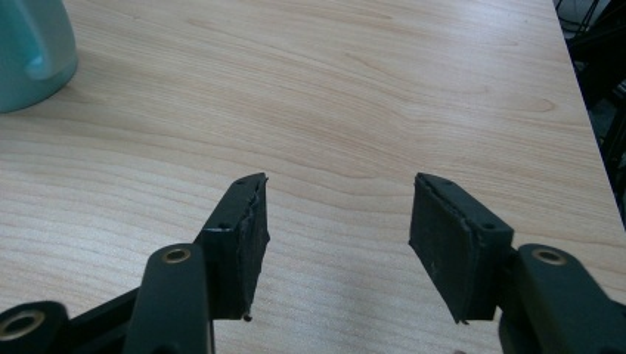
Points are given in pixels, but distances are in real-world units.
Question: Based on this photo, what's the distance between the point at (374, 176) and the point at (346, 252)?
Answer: 4.5 cm or so.

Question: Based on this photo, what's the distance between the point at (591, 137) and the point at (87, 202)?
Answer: 28.0 cm or so.

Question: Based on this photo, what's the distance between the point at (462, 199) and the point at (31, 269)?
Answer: 16.4 cm or so.

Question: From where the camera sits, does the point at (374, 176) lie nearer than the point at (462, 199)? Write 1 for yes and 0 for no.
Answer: 0

